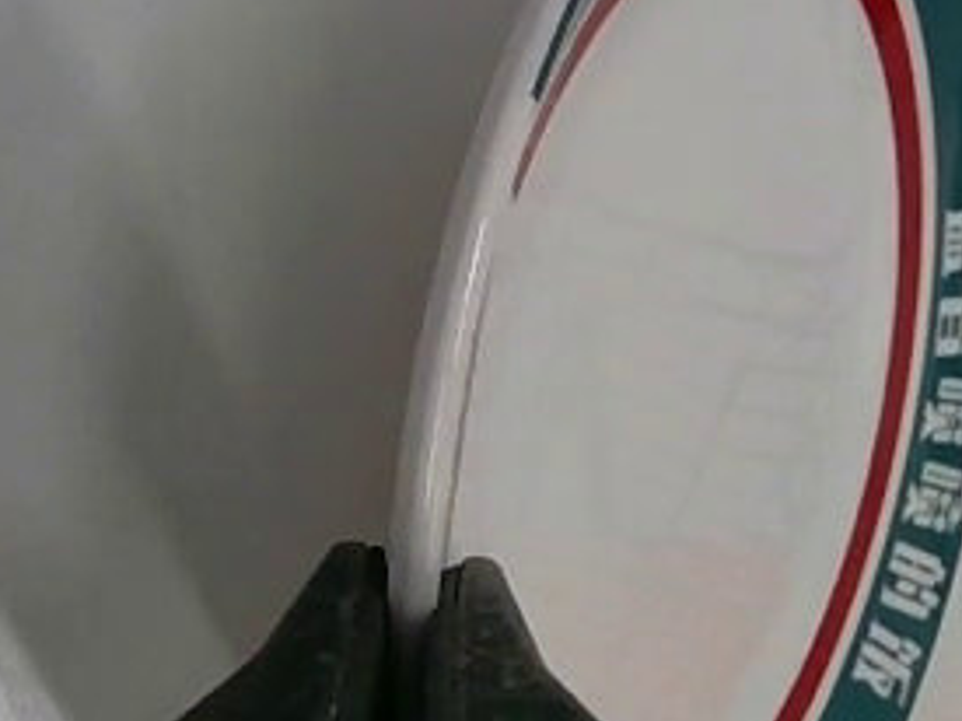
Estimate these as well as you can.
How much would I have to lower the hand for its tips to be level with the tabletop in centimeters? about 3 centimeters
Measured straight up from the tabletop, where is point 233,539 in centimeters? about 0 centimeters
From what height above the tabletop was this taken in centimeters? about 14 centimeters
